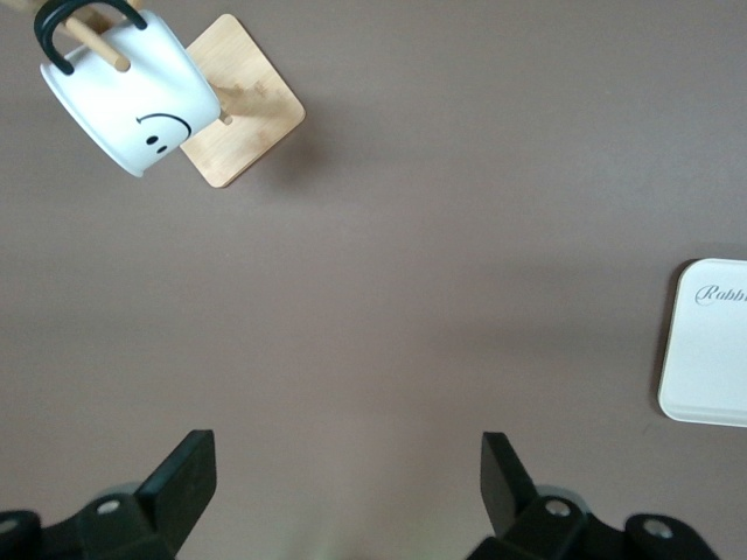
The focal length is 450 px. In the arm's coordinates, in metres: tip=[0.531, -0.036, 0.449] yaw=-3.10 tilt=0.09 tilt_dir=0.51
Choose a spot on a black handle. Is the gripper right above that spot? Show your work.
Black handle: pixel (44, 23)
Spot straight below the gripper: (395, 287)
Error right in the image ≈ -0.200 m
Error up in the image ≈ 0.212 m
Image right, in the arm's axes = (cos(yaw), sin(yaw)) = (cos(-3.10), sin(-3.10)) = (-0.999, -0.042)
Image up, in the arm's axes = (-sin(yaw), cos(yaw)) = (0.042, -0.999)
Move = error right × image right + error up × image up = -0.200 × (-0.999, -0.042) + 0.212 × (0.042, -0.999) = (0.209, -0.203) m
Goal = tip + move = (0.531, -0.036) + (0.209, -0.203) = (0.740, -0.239) m
Distance to move = √(0.209² + (-0.203)²) = 0.291 m
Lined up (within 0.02 m)? 0.291 ≥ 0.02, so no
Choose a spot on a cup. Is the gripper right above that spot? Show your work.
Cup: pixel (141, 111)
Spot straight below the gripper: (395, 287)
Error right in the image ≈ -0.160 m
Error up in the image ≈ 0.166 m
Image right, in the arm's axes = (cos(yaw), sin(yaw)) = (cos(-3.10), sin(-3.10)) = (-0.999, -0.042)
Image up, in the arm's axes = (-sin(yaw), cos(yaw)) = (0.042, -0.999)
Move = error right × image right + error up × image up = -0.160 × (-0.999, -0.042) + 0.166 × (0.042, -0.999) = (0.167, -0.159) m
Goal = tip + move = (0.531, -0.036) + (0.167, -0.159) = (0.698, -0.195) m
Distance to move = √(0.167² + (-0.159)²) = 0.231 m
Lined up (within 0.02 m)? 0.231 ≥ 0.02, so no
